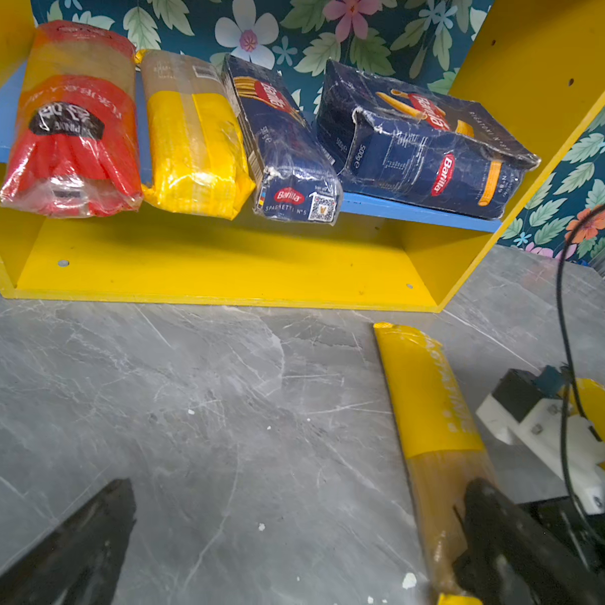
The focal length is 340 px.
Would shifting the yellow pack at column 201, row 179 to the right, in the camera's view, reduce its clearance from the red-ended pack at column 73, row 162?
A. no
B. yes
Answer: A
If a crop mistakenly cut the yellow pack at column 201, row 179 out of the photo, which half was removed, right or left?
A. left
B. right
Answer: A
